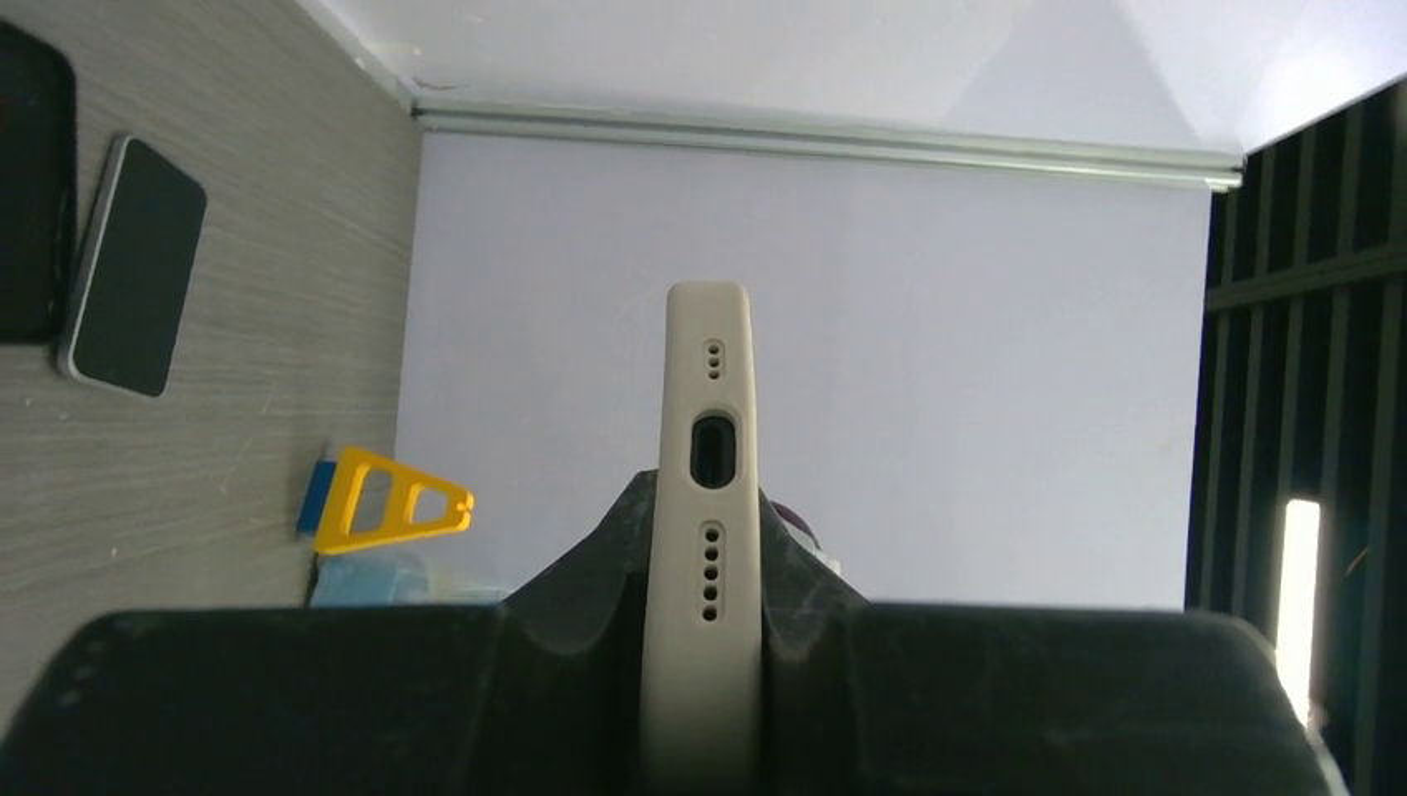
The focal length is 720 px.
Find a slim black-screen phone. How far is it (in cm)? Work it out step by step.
Position in the image: (148, 208)
Edges: (108, 386), (161, 157)
Apparent size = √((161 − 108)² + (386 − 157)²) = 235 px
Real size ≈ 14.4 cm
Distance = focal length × real size / apparent size = 720 × 14.4 / 235 = 44.1 cm
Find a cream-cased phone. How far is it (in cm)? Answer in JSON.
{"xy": [701, 667], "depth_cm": 7.5}
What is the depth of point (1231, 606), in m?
2.301
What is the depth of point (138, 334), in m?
0.422
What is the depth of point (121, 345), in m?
0.410
